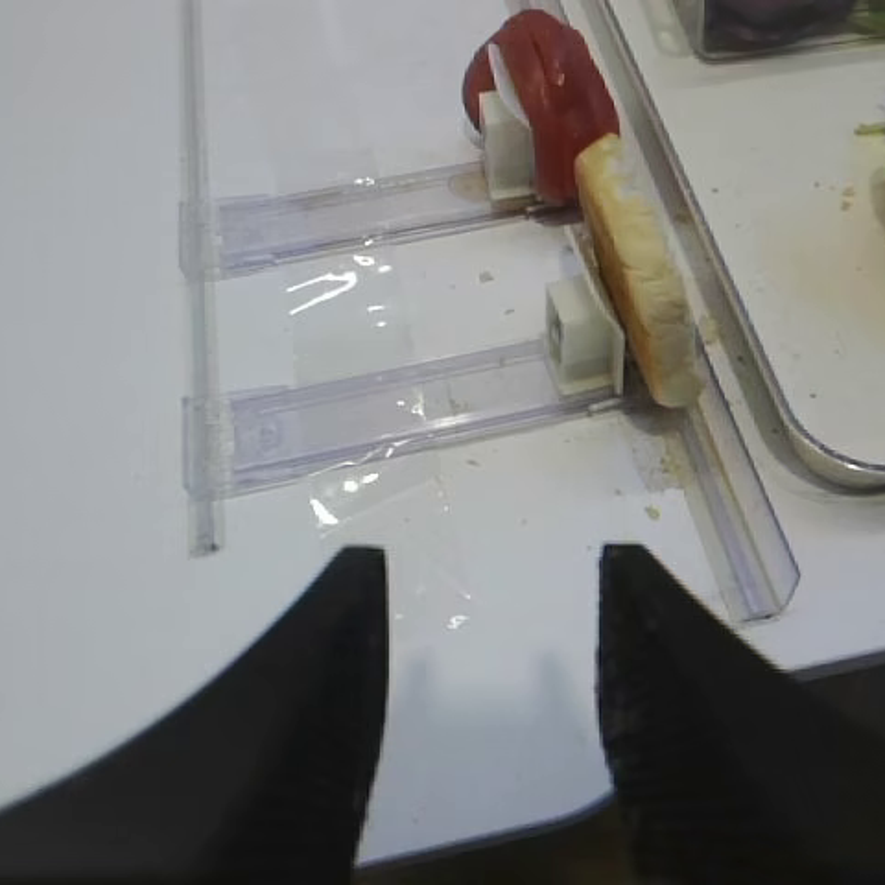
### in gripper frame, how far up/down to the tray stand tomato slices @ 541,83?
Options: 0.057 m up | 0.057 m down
0.057 m up

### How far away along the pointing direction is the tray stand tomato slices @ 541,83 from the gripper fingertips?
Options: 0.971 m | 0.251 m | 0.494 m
0.251 m

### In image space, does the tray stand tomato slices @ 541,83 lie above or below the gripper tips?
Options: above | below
above

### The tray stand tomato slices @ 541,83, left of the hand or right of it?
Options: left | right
right

